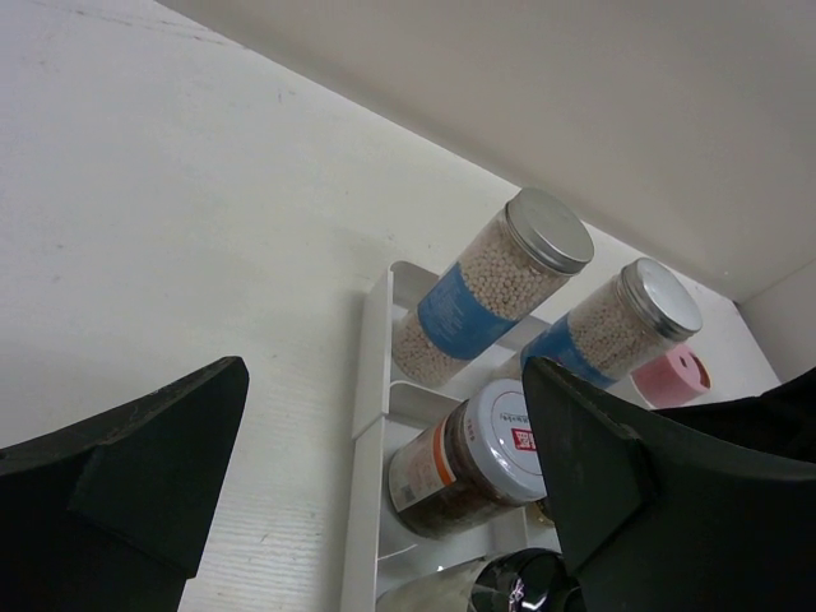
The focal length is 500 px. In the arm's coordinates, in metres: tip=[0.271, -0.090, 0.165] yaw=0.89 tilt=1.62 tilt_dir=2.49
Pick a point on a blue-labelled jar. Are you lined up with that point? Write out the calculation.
Blue-labelled jar: at (533, 245)
Spot straight below the gripper: (234, 529)
Offset right in the picture ≈ 0.094 m
Offset up in the picture ≈ 0.121 m
Picture right, in the arm's axes = (cos(yaw), sin(yaw)) = (cos(0.89), sin(0.89)) = (0.629, 0.777)
Picture up, in the arm's axes = (-sin(yaw), cos(yaw)) = (-0.777, 0.629)
Move = offset right × picture right + offset up × picture up = 0.094 × (0.629, 0.777) + 0.121 × (-0.777, 0.629) = (-0.035, 0.149) m
New position = tip + move = (0.271, -0.090) + (-0.035, 0.149) = (0.236, 0.059) m
Length of the move = √((-0.035)² + 0.149²) = 0.153 m
Lined up (within 0.02 m)? 0.153 ≥ 0.02, so no
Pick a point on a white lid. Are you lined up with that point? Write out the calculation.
White lid: at (497, 423)
Spot straight below the gripper: (234, 529)
Offset right in the picture ≈ 0.093 m
Offset up in the picture ≈ 0.035 m
Picture right, in the arm's axes = (cos(yaw), sin(yaw)) = (cos(0.89), sin(0.89)) = (0.629, 0.777)
Picture up, in the arm's axes = (-sin(yaw), cos(yaw)) = (-0.777, 0.629)
Move = offset right × picture right + offset up × picture up = 0.093 × (0.629, 0.777) + 0.035 × (-0.777, 0.629) = (0.031, 0.094) m
New position = tip + move = (0.271, -0.090) + (0.031, 0.094) = (0.302, 0.004) m
Length of the move = √(0.031² + 0.094²) = 0.099 m
Lined up (within 0.02 m)? 0.099 ≥ 0.02, so no
